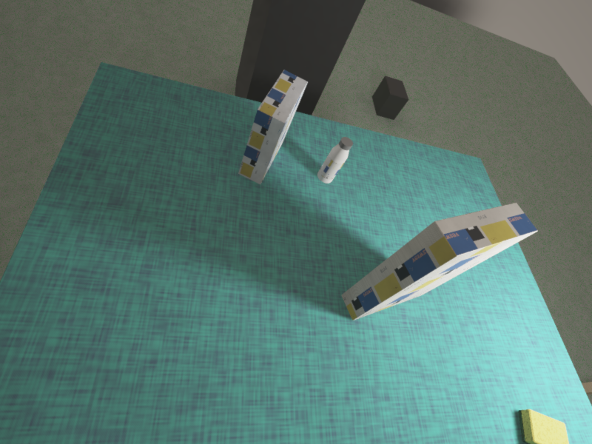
Prompt: Which is nearest the camera out of the point at [521, 413] and the box seen at [437, 257]?
Response: The box seen at [437, 257]

Prompt: Which is nearest the camera out of the point at [249, 112] and the point at [291, 214]?
Response: The point at [291, 214]

Prompt: Which is nearest the camera out of the sponge seen at [541, 428] and the point at [434, 276]?
Response: The point at [434, 276]

Prompt: Which is nearest the camera out of the point at [533, 391] and the point at [439, 242]?
Response: The point at [439, 242]

Prompt: Calculate the distance from the bottle seen at [334, 160] to the sponge seen at [541, 428]. (in cm)
Response: 69.4 centimetres

Prompt: Give the depth of the bottle seen at [334, 160] relative to the camera. (in cm)
Response: 79.9 centimetres

